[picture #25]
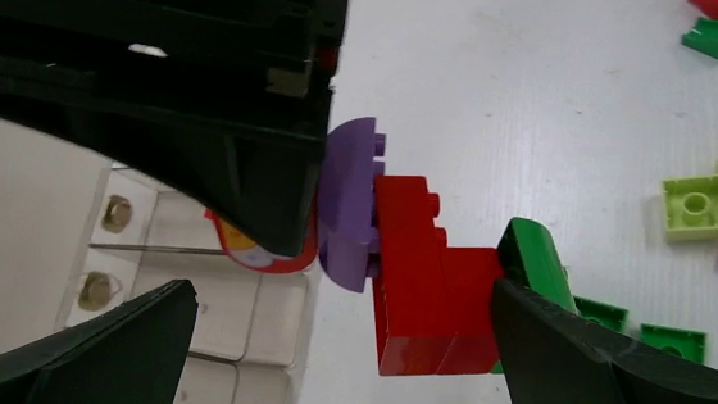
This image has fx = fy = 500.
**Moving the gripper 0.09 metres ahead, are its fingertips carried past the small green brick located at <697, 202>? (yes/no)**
No

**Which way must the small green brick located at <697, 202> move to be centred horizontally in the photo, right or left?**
Left

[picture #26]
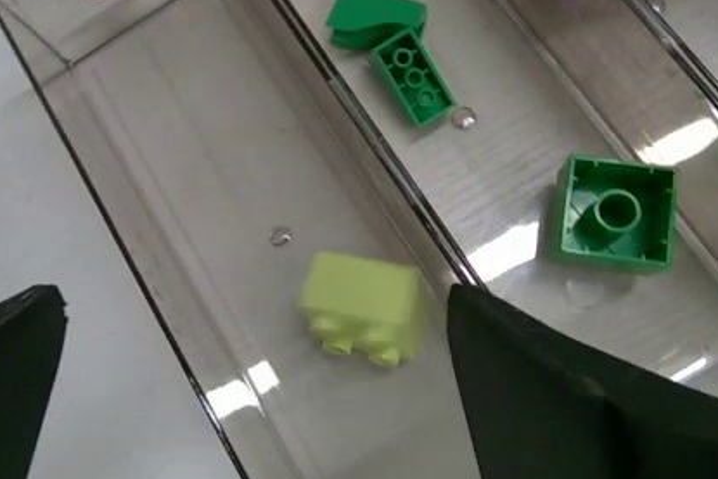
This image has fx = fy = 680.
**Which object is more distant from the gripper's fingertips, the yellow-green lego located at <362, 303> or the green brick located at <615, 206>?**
The green brick

